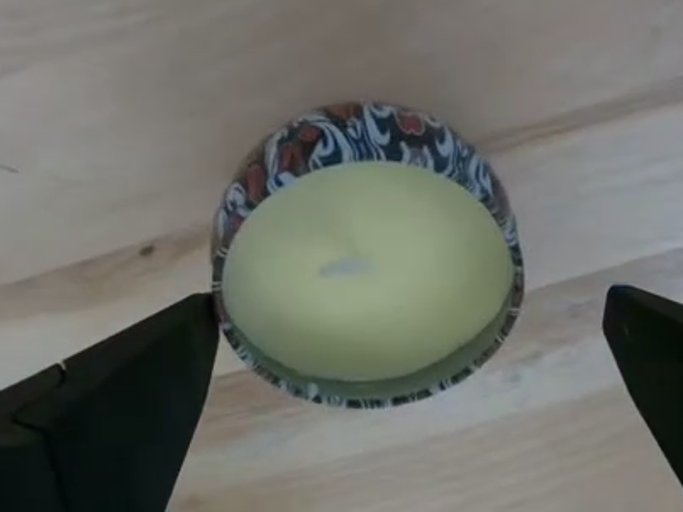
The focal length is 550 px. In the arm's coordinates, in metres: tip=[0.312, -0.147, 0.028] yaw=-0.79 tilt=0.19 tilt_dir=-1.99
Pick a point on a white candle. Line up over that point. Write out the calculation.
White candle: pixel (370, 268)
Where the gripper would land: (406, 302)
Gap right in the picture ≈ -0.007 m
Gap up in the picture ≈ 0.007 m
Picture right, in the arm's axes = (cos(yaw), sin(yaw)) = (cos(-0.79), sin(-0.79)) = (0.704, -0.710)
Picture up, in the arm's axes = (-sin(yaw), cos(yaw)) = (0.710, 0.704)
Move = gap right * picture right + gap up * picture up = -0.007 * (0.704, -0.710) + 0.007 * (0.710, 0.704) = (0.000, 0.010) m
Goal = tip + move = (0.312, -0.147) + (0.000, 0.010) = (0.312, -0.137) m
Distance to move = sqrt(0.000^2 + 0.010^2) = 0.010 m
Already lined up (within 0.02 m)? 0.010 < 0.02, so yes
